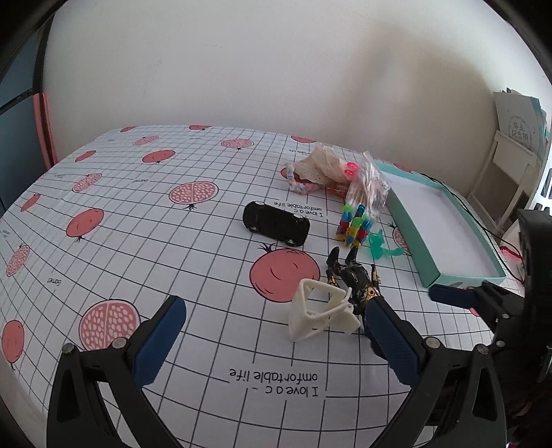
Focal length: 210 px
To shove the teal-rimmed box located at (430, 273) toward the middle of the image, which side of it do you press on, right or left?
right

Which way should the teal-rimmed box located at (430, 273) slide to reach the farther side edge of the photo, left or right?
left

